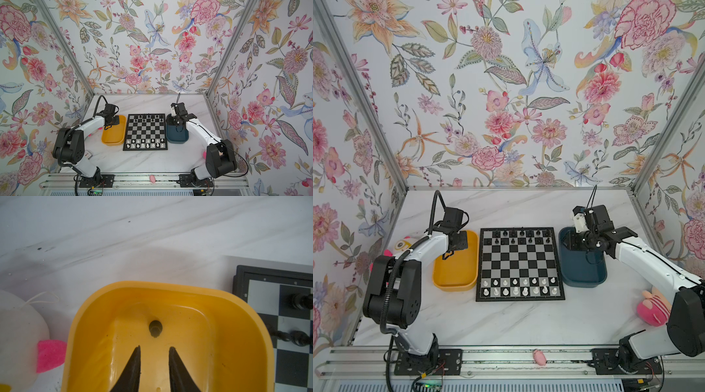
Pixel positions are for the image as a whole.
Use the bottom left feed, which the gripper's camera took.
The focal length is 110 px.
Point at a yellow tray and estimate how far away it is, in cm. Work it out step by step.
Pixel: (169, 286)
Edges: (68, 336), (269, 336)
Apparent size = 269 - 68 = 201 px
Real size ≈ 15.9 cm
Depth = focal length × real size / apparent size = 110 × 15.9 / 201 = 8.7 cm
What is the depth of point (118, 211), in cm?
16.6
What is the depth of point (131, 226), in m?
0.164
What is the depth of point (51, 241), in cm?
16.6
